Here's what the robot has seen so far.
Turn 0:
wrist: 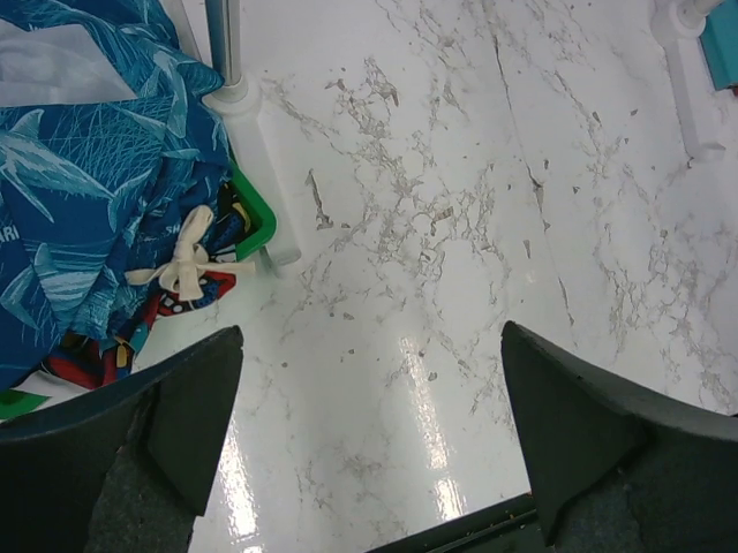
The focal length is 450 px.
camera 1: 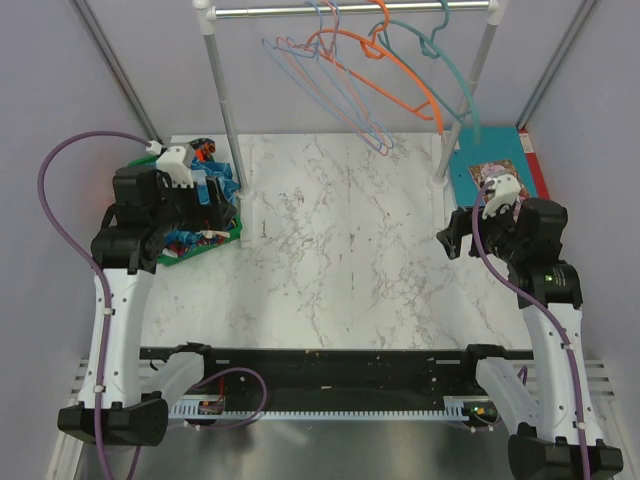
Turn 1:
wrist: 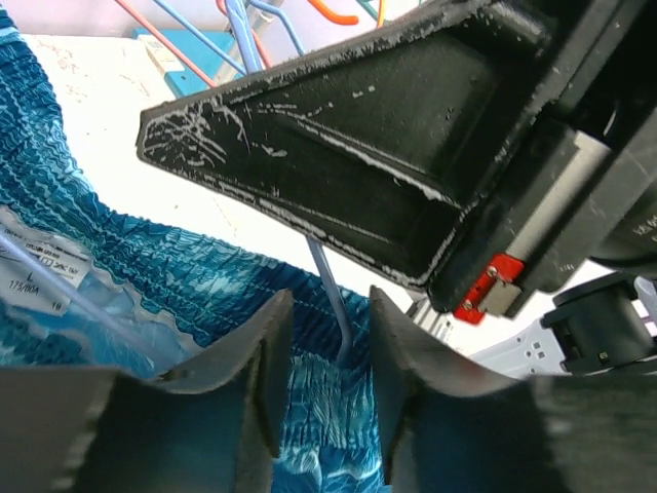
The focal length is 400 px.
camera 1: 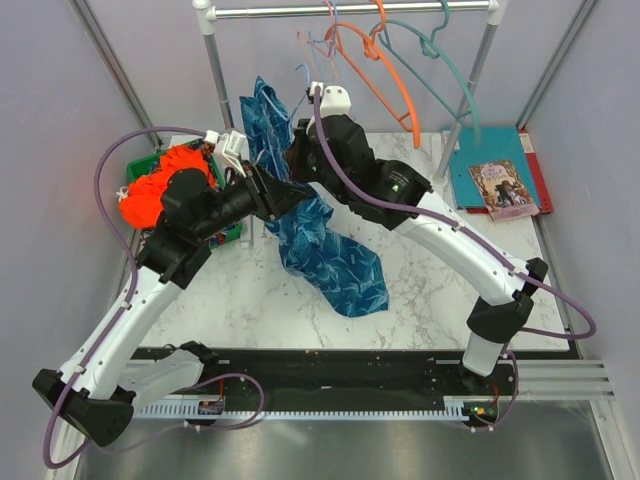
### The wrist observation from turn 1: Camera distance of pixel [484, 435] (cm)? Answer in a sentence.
Its depth is about 3.6 cm.

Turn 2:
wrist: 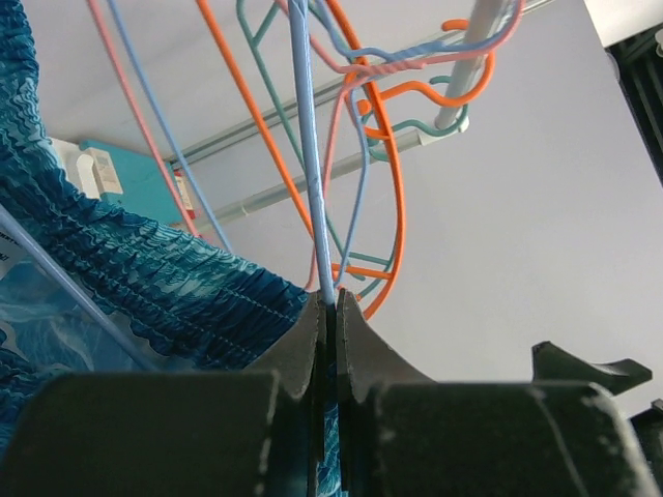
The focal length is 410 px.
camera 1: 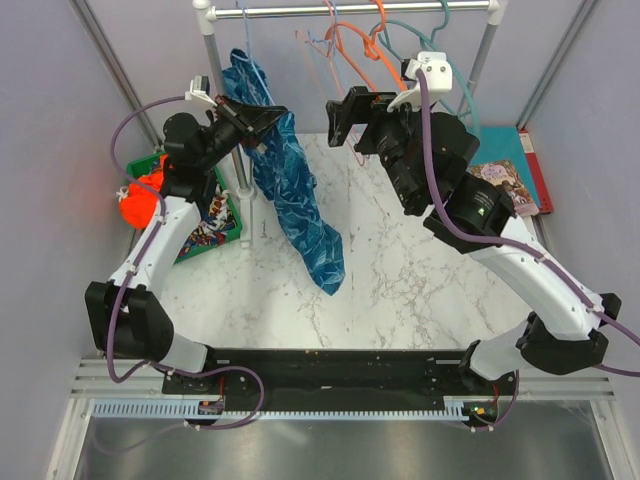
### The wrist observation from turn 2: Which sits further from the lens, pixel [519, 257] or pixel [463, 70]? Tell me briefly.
Pixel [519, 257].

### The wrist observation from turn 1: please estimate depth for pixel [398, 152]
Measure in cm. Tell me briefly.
Around 10.1 cm.

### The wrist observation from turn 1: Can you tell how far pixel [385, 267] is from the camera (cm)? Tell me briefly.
Estimated at 10.4 cm.

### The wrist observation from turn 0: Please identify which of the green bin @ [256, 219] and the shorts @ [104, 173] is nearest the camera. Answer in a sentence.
That's the shorts.

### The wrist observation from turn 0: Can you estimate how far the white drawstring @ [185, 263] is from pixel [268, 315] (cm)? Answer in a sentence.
I'd say 11.4 cm.

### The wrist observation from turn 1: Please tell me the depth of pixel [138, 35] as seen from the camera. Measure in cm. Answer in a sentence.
That's 69.1 cm.

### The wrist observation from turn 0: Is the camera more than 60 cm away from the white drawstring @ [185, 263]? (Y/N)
N

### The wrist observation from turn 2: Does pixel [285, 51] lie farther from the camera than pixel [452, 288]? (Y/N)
N

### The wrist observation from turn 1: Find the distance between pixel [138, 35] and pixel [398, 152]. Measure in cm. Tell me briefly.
roughly 77.1 cm

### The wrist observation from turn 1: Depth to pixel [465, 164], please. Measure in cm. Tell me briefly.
About 9.8 cm from the camera.

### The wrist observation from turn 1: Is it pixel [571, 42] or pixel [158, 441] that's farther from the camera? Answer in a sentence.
That's pixel [571, 42].

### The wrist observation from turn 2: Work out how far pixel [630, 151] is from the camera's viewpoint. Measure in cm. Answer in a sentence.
I'd say 75.6 cm.

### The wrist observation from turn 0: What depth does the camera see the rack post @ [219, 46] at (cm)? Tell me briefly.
Close to 34.8 cm.

